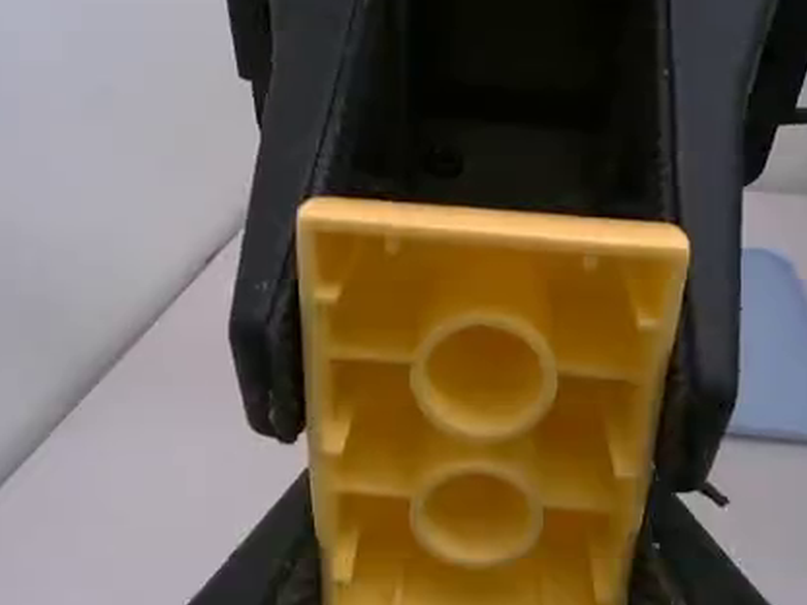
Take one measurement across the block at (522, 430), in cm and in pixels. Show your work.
Physical size ≈ 3.3 cm
Endpoints: (306, 415), (653, 440)
Size in pixels = sqrt((653 - 306)^2 + (440 - 415)^2) = 348 px
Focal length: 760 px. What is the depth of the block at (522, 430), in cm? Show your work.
Distance = focal length * physical size / size in pixels = 760 * 3.3 / 348 = 7.2 cm
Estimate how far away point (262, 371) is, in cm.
6.6
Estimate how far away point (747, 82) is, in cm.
8.0
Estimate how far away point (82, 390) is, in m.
0.605
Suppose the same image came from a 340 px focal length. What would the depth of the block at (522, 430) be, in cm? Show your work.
Distance = focal length * physical size / size in pixels = 340 * 3.3 / 348 = 3.2 cm
